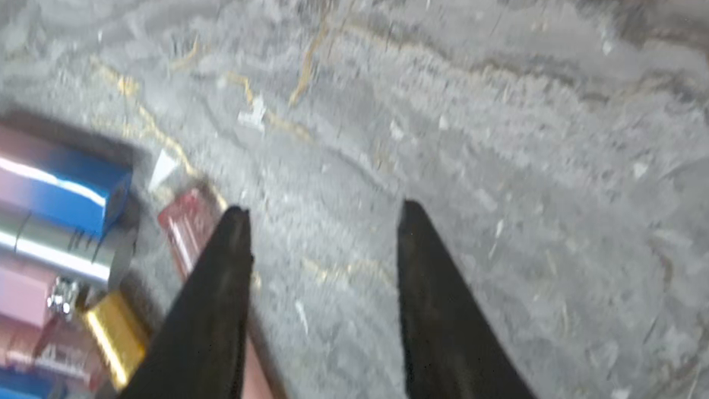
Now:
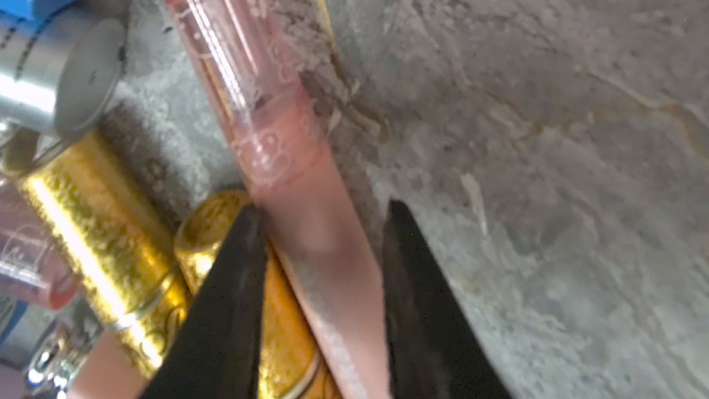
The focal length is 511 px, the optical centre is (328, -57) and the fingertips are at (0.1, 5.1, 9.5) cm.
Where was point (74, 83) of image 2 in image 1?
[117, 264]
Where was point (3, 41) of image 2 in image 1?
[86, 244]
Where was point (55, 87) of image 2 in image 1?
[109, 267]
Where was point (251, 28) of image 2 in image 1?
[197, 235]
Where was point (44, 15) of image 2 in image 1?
[104, 229]
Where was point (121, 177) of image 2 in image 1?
[130, 312]
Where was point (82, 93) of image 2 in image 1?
[119, 268]
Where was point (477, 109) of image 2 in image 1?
[299, 268]
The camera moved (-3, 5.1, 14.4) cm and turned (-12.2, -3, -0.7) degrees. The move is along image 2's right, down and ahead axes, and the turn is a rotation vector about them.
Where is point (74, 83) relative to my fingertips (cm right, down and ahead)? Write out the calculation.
Same point in image 1: (117, 264)
Lens distortion: small
Corrected for the turn = (117, 264) rotated by (12.2, 3, 0.7) degrees = (164, 122)
Disparity in x = 164 - 74 = 90 px
Pixels from centre = 164 - 328 = -164 px
Depth = (focal length * move right - pixels from centre * move ahead) / disparity = (511 * (-3) - (-164) * 14.4) / 90 = (-1533 - (-2361.6)) / 90 = 828.6 / 90 = 9.2 cm
Right of the camera = (x - centre x) * depth / focal length = (74 - 328) * 9.2 / 511 = -4.6 cm
Down from the camera = (y - centre y) * depth / focal length = (83 - (-57)) * 9.2 / 511 = 2.5 cm
From the fingertips = (right, down, depth) - fingertips = (-4.6, 2.5, 9.2) - (0.1, 5.1, 9.5) = (-4.7, -2.6, -0.3) cm
Is that point where the fingertips would close? no
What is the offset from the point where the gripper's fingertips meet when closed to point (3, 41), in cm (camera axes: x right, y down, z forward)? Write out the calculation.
Same point in image 1: (86, 244)
Lens distortion: small
Corrected for the turn = (86, 244) rotated by (12.2, 3, 0.7) degrees = (136, 105)
Disparity in x = 136 - 3 = 133 px
Pixels from centre = 136 - 328 = -192 px
Depth = (focal length * move right - pixels from centre * move ahead) / disparity = (511 * (-3) - (-192) * 14.4) / 133 = (-1533 - (-2764.8)) / 133 = 1231.8 / 133 = 9.3 cm
Right of the camera = (x - centre x) * depth / focal length = (3 - 328) * 9.3 / 511 = -5.9 cm
Down from the camera = (y - centre y) * depth / focal length = (41 - (-57)) * 9.3 / 511 = 1.8 cm
From the fingertips = (right, down, depth) - fingertips = (-5.9, 1.8, 9.3) - (0.1, 5.1, 9.5) = (-6.0, -3.3, -0.2) cm
Is that point where the fingertips would close? no
